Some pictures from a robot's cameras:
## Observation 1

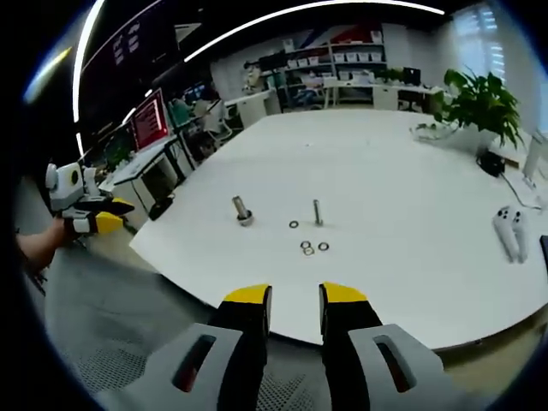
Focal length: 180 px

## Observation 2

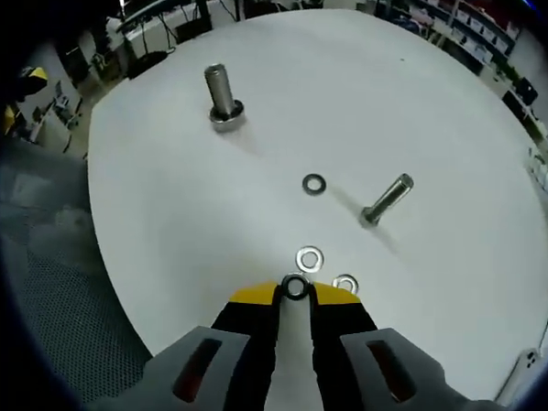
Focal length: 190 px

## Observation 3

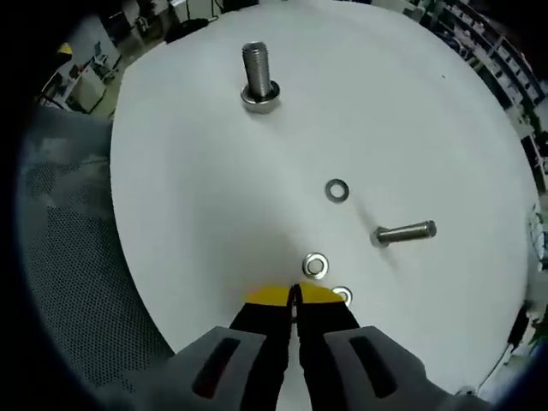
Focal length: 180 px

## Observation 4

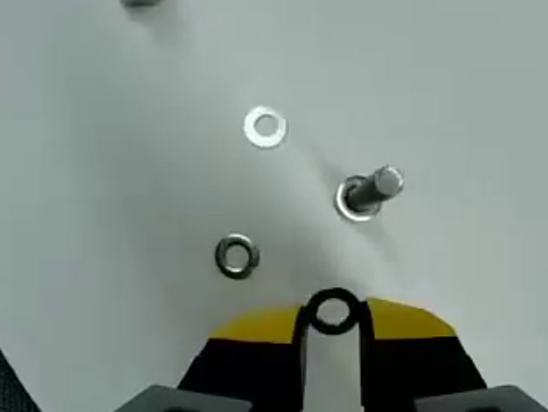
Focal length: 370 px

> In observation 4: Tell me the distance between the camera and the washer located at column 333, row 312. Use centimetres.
Roughly 16 cm.
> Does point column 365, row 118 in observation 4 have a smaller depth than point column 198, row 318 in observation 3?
No.
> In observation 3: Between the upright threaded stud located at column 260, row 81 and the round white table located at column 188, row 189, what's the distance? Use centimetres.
Roughly 11 cm.
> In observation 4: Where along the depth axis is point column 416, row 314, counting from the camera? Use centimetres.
Roughly 9 cm.
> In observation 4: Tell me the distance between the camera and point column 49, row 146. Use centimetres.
Roughly 17 cm.
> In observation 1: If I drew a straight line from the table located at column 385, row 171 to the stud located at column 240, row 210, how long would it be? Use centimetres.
Roughly 38 cm.
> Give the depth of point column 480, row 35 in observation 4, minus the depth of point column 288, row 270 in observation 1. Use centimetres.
-13 cm.
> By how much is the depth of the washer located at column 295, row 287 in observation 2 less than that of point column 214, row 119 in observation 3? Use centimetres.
3 cm.
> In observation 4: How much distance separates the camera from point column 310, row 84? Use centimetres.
Roughly 17 cm.
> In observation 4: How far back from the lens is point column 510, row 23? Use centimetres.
Roughly 16 cm.
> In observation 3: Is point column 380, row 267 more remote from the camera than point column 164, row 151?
No.
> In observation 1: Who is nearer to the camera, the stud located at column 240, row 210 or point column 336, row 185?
The stud located at column 240, row 210.
